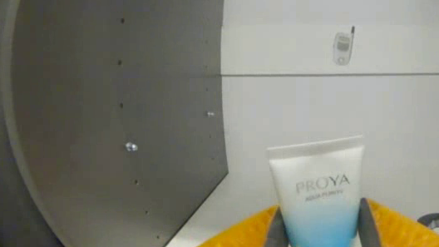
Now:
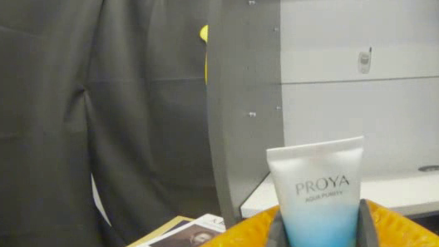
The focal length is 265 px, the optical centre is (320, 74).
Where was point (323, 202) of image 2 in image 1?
moved
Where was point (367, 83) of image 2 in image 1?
[345, 79]
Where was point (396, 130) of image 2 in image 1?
[381, 146]
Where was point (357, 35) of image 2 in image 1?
[333, 8]
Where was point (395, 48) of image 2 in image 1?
[388, 30]
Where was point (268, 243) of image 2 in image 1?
on the gripper
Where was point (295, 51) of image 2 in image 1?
[243, 29]
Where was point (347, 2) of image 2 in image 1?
out of view
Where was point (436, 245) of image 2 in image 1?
on the gripper
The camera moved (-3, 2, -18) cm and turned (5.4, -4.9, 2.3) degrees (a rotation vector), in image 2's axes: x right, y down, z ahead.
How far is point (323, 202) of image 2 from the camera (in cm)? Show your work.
Same point in image 1: it moved, so can't triangulate
Depth by eye ~ 11.7 cm
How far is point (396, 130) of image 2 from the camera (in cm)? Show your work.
Same point in image 1: (381, 146)
Lens distortion: too large to triangulate
Depth by eye ~ 54.5 cm
